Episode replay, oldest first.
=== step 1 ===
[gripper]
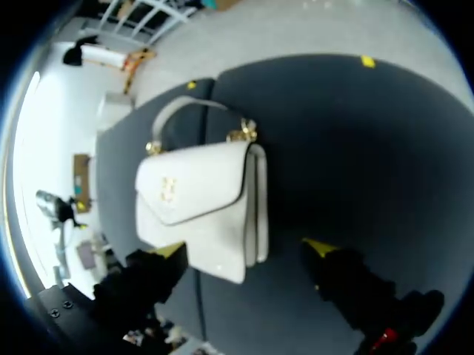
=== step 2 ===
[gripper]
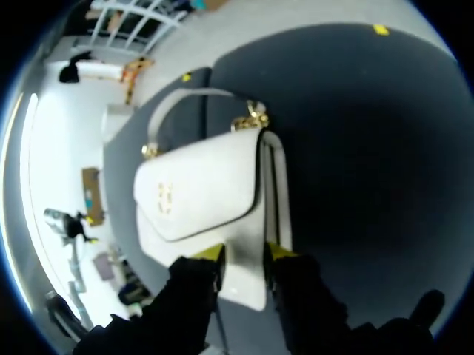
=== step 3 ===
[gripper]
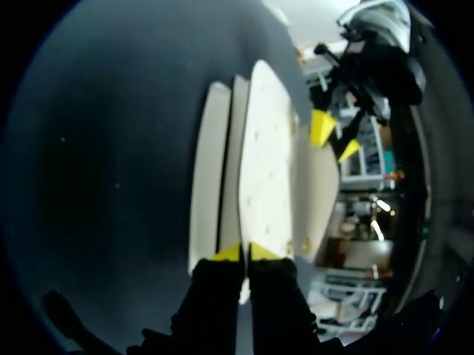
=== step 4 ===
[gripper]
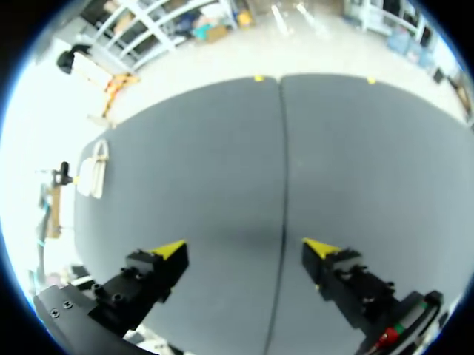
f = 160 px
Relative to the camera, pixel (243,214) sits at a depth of 241 mm.
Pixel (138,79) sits 1918 mm from the camera.
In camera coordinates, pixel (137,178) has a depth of 329 mm.
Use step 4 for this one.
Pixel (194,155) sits 287 mm from the camera.
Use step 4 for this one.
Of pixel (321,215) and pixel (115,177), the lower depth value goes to pixel (321,215).
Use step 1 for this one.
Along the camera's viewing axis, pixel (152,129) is 285 mm out.
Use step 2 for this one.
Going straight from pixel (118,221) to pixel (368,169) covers 879 mm.
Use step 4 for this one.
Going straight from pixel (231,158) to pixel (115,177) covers 395 mm.
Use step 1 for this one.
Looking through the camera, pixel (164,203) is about 171 mm away.
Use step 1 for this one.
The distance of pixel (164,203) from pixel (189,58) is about 1910 mm.
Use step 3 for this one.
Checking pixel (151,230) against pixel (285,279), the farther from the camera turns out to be pixel (151,230).
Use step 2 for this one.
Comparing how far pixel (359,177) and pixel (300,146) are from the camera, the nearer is pixel (359,177).
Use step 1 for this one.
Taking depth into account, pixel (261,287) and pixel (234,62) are 1413 mm apart.
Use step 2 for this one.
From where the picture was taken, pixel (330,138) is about 106 mm away.
